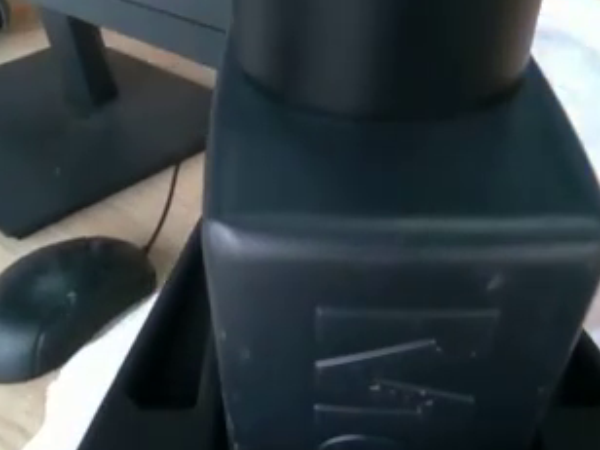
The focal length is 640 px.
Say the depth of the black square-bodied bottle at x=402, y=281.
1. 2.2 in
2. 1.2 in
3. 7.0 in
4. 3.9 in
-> 1
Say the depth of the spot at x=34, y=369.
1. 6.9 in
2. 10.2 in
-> 2
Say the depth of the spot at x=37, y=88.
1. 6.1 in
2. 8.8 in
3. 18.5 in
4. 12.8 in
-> 3
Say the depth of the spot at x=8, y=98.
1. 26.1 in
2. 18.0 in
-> 2
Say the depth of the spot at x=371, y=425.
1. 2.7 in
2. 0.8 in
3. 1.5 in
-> 1
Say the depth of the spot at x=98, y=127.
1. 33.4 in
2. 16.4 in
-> 2
